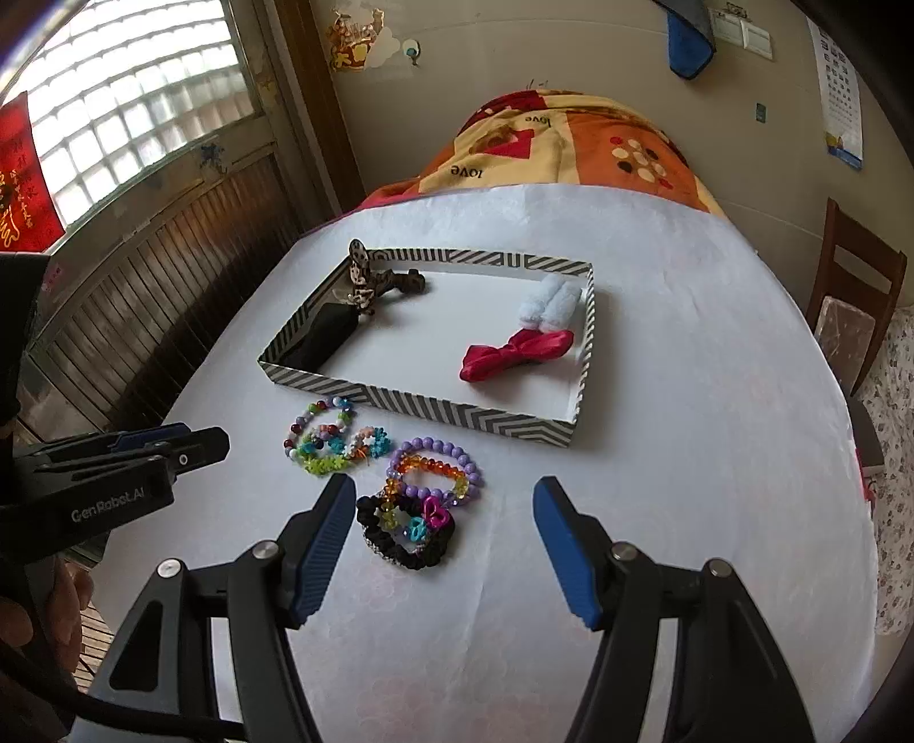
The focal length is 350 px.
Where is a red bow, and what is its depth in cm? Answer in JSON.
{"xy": [484, 362], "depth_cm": 30.8}
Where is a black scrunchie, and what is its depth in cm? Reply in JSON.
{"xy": [433, 550], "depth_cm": 22.5}
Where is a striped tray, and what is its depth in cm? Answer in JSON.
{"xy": [525, 427], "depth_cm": 26.2}
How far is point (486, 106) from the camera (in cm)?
56.9
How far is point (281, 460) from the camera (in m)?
0.31
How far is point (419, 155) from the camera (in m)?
0.73
